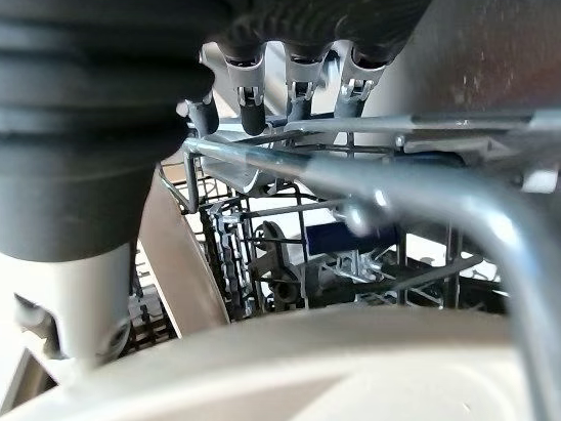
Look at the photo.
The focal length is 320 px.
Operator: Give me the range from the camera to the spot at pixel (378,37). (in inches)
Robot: Roughly 3 in from the viewpoint.
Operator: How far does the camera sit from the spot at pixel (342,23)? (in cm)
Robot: Looks like 8 cm.
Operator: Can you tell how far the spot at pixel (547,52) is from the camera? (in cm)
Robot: It's about 15 cm away.
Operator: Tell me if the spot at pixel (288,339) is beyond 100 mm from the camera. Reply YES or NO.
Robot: NO.
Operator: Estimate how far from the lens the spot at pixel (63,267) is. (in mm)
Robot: 68 mm or so.
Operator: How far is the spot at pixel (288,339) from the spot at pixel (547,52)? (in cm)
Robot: The distance is about 17 cm.
